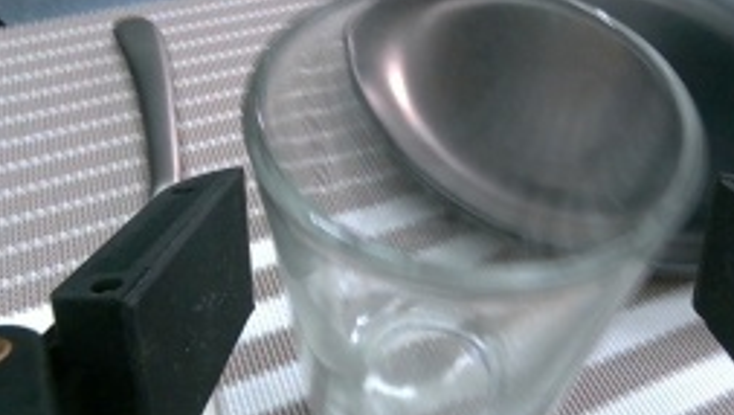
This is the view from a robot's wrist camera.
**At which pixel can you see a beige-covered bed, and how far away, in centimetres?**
I don't see the beige-covered bed anywhere in the frame.

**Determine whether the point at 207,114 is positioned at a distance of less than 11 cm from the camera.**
no

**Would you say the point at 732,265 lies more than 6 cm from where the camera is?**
yes

